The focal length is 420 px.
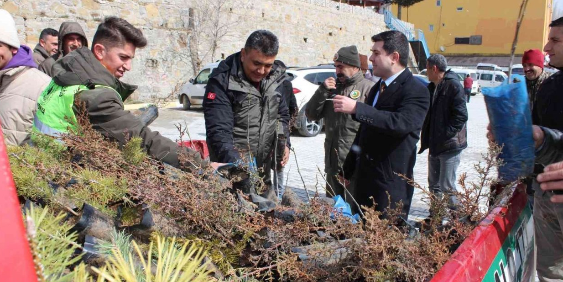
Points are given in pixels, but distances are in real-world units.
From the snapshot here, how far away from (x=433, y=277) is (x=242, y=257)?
0.72m

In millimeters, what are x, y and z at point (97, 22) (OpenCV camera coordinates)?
(-6237, -4018, 14130)

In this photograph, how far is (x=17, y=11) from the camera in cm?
1233

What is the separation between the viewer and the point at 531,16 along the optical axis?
40746 mm

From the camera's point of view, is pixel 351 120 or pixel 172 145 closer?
pixel 172 145

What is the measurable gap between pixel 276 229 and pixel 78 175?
2.76 ft

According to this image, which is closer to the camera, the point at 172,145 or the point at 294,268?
the point at 294,268

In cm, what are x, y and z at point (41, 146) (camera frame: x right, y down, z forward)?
(-119, 3, 207)

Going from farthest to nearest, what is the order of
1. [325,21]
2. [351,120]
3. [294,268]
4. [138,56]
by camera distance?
1. [325,21]
2. [138,56]
3. [351,120]
4. [294,268]

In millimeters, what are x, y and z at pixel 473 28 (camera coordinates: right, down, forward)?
(20463, -12020, 44725)

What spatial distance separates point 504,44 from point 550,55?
46980mm

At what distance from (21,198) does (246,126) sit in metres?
1.77

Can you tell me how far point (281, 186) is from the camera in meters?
4.14

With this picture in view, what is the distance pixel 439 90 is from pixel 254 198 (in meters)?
3.44

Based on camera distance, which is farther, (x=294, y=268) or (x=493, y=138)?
(x=493, y=138)

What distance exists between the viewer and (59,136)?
205cm

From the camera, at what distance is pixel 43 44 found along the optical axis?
229 inches

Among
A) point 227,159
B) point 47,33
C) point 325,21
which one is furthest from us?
point 325,21

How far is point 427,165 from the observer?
789 centimetres

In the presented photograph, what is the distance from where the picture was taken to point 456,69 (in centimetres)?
2759

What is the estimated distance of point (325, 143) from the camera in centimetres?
448

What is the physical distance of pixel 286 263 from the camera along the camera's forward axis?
150 centimetres

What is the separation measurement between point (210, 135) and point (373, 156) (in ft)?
3.93
